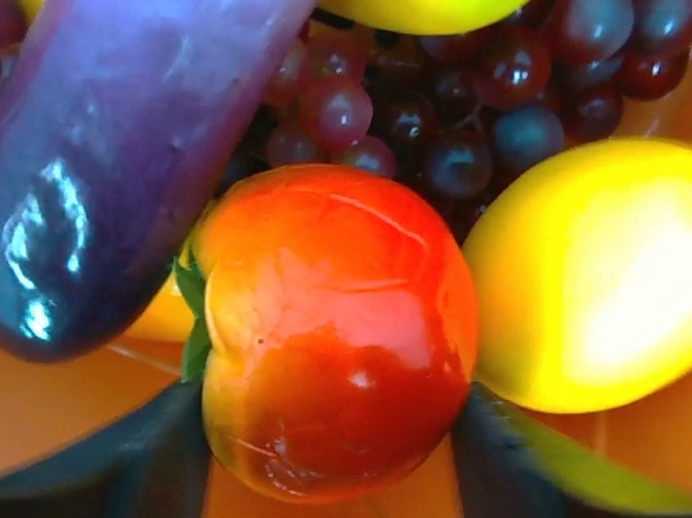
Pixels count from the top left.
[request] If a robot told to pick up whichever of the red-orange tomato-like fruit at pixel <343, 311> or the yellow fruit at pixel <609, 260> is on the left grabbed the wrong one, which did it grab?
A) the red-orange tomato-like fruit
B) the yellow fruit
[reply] B
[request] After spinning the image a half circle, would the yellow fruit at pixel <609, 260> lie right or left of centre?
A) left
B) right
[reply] A
